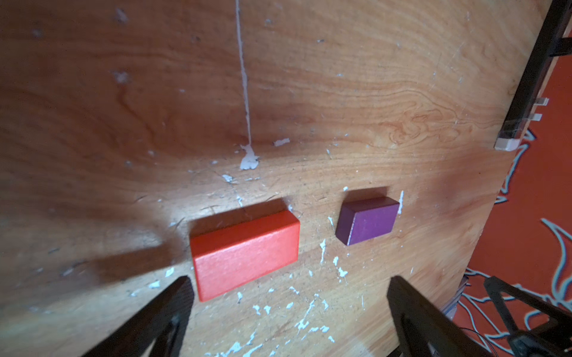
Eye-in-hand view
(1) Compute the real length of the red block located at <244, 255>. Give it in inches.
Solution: 2.3 in.
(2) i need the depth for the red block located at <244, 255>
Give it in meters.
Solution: 0.107 m.
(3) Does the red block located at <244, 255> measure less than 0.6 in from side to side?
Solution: No.
